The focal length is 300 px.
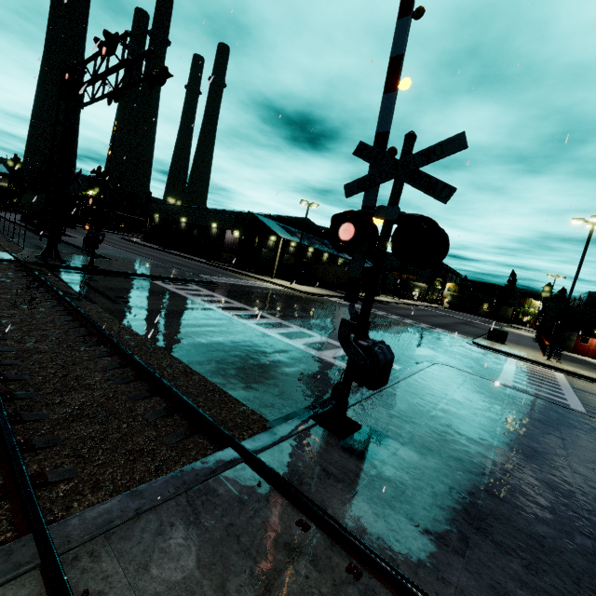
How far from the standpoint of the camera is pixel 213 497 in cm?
327

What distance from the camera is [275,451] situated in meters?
4.30

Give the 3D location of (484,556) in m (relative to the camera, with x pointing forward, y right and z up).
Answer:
(3.32, 2.08, -2.88)

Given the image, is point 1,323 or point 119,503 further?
point 1,323

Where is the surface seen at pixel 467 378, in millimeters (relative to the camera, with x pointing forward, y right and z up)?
(10930, 6199, -2954)

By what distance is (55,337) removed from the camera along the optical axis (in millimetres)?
6754

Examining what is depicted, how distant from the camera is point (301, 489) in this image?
3.69m

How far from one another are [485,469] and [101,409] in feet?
20.8

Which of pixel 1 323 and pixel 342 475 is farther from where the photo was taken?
pixel 1 323

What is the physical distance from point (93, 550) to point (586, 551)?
558cm

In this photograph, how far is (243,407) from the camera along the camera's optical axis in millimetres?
5707

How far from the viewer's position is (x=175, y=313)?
38.3ft

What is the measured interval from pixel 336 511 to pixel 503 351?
22182 millimetres

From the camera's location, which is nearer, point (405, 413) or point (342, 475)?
point (342, 475)

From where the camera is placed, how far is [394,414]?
21.1ft

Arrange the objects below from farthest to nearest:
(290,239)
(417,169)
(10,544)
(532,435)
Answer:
(290,239)
(532,435)
(417,169)
(10,544)

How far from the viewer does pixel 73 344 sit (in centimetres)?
662

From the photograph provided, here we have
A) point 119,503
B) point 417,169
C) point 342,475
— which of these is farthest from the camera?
point 417,169

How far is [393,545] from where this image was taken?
3195 mm

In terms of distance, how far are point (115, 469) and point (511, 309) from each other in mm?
88331

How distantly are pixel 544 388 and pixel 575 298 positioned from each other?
91.4m

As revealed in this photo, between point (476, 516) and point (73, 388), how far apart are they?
6286 mm

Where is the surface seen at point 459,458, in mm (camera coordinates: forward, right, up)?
(5262, 2853, -2836)
